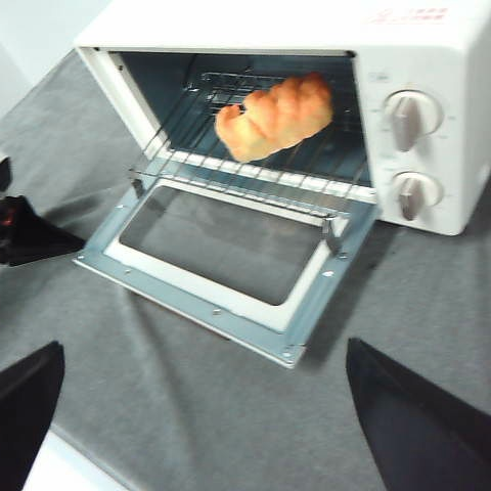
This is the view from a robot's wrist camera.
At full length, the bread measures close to 10.5 centimeters.
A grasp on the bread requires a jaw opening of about 5.4 centimeters.
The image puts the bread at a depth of 40.5 centimeters.
